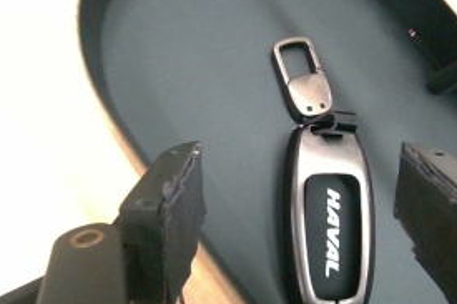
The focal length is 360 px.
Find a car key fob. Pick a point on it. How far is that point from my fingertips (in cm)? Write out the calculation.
Where the fingertips would meet: pixel (297, 168), depth ≈ 11.2 cm
Car key fob: pixel (329, 211), depth ≈ 15.7 cm
Forward = object depth - fingertip depth = 15.7 - 11.2 = 4.5 cm
Right of the fingertips ≈ 1.8 cm
Down from the fingertips ≈ 2.1 cm
Total distance = √(forward² + right² + down²) = √(4.5² + 1.8² + 2.1²) = 5.3 cm
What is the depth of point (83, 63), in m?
0.156
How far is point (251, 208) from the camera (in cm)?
16.7
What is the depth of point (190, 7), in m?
0.184
